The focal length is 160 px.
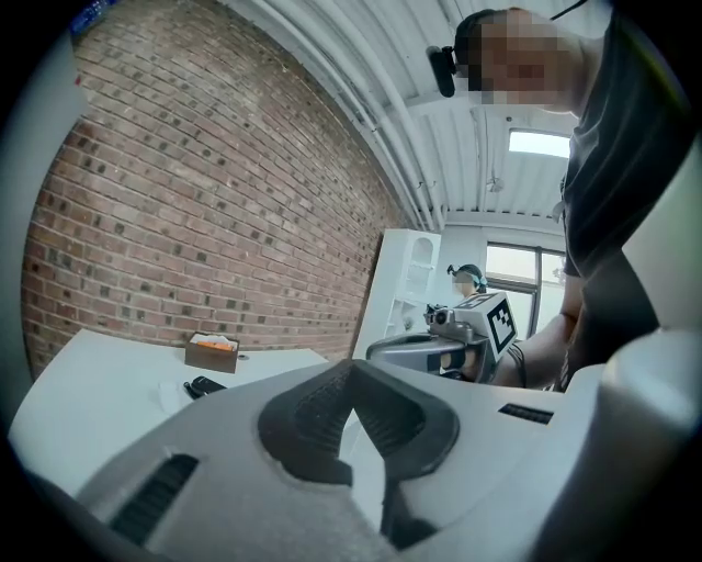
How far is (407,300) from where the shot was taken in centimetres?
159.7

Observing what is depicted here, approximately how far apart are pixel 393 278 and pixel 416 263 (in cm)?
40.6

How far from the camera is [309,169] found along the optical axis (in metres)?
0.912

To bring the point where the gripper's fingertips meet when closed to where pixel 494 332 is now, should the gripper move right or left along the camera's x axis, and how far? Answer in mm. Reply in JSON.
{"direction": "right", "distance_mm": 154}

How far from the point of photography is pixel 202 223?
0.539 m

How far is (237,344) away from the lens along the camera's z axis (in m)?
0.602

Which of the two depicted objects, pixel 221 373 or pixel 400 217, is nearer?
pixel 221 373

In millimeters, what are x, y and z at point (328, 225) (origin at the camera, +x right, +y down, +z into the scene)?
(-153, -364, 1116)

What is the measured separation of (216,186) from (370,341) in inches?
60.53

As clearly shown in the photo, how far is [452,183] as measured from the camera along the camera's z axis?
73.72 inches

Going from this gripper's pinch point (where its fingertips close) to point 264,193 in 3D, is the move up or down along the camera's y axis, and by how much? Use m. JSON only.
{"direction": "up", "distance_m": 0.482}

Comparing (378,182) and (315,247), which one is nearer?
(315,247)

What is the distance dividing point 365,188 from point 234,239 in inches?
46.62

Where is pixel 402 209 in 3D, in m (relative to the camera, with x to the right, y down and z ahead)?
(0.700, -0.936, 2.103)

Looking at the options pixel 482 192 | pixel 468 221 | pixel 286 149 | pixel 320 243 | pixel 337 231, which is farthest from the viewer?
pixel 468 221

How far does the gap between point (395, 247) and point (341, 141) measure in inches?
40.63

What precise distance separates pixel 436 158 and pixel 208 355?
2549 millimetres

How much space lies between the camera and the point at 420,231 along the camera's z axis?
2708mm

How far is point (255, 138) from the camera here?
61.5cm

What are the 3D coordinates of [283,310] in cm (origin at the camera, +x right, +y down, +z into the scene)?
(-39.6, 19.1, 93.2)

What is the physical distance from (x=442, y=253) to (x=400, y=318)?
4.794 ft

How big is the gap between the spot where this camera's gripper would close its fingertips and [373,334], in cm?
143.2

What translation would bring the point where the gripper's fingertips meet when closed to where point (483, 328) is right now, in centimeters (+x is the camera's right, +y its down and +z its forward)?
(14.0, 0.3, 4.2)

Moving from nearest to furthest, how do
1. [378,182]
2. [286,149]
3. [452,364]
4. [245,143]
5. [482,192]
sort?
[452,364], [245,143], [286,149], [378,182], [482,192]

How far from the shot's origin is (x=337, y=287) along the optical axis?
128.7cm

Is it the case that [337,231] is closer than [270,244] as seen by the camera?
No

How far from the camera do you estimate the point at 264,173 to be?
70.9cm
